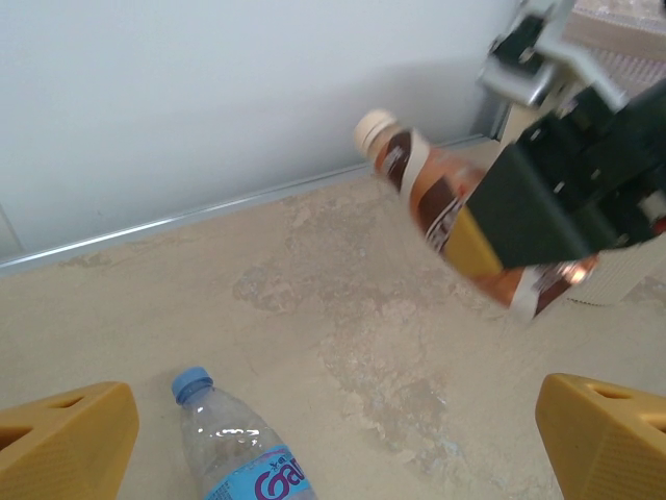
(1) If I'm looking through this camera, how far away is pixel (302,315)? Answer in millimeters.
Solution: Roughly 449 mm.
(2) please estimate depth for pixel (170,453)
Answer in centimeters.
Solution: Roughly 32.6 cm.
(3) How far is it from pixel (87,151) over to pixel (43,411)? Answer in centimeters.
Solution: Roughly 53.8 cm.
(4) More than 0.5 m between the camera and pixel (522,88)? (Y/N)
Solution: N.
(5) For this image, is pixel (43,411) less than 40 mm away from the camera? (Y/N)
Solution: N.
